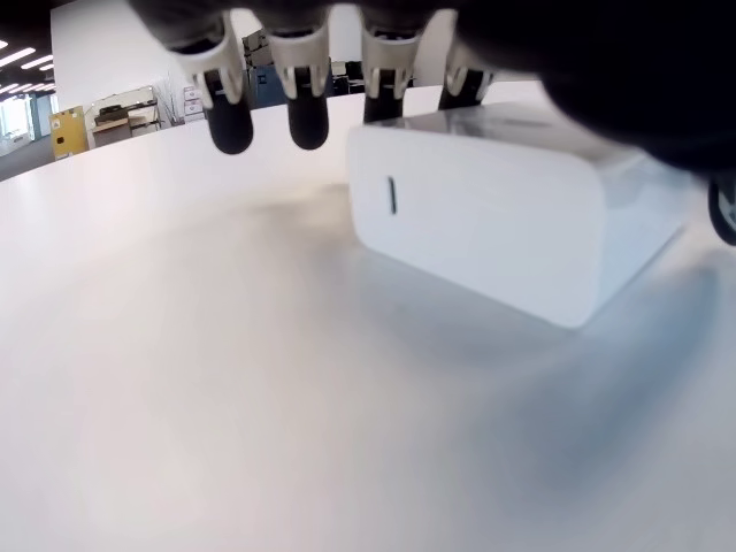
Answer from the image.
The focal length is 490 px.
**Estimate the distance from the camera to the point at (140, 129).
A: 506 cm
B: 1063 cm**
A

